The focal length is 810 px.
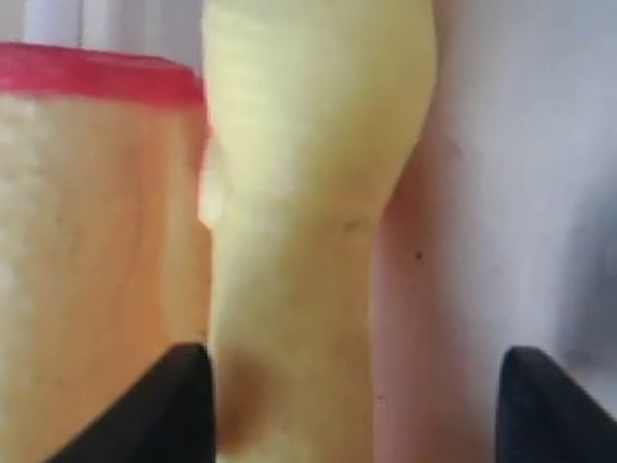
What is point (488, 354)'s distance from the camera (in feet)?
0.47

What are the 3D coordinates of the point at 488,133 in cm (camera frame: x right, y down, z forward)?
(3.1, -1.7, 13.9)

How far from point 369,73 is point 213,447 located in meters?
0.06

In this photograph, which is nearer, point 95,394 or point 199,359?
point 199,359

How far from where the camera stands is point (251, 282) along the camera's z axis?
12.2 centimetres

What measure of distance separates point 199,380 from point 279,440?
0.02m

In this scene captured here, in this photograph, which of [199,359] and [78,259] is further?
[78,259]

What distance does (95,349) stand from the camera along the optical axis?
0.14 m

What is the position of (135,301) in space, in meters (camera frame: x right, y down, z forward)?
(-0.030, 0.012, 0.146)

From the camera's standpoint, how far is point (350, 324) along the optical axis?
12.5 cm

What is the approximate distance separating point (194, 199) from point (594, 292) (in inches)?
2.90

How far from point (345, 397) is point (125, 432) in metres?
0.04

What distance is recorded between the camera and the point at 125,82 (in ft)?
0.47

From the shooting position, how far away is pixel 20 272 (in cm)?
13.6

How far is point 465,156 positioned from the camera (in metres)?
0.14

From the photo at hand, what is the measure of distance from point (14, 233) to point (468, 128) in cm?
7.8

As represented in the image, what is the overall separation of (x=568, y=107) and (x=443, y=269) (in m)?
0.04

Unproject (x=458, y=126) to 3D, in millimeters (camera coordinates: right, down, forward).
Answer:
(27, -19, 143)

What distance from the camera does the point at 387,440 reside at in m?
0.17

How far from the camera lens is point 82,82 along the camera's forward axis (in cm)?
13.9
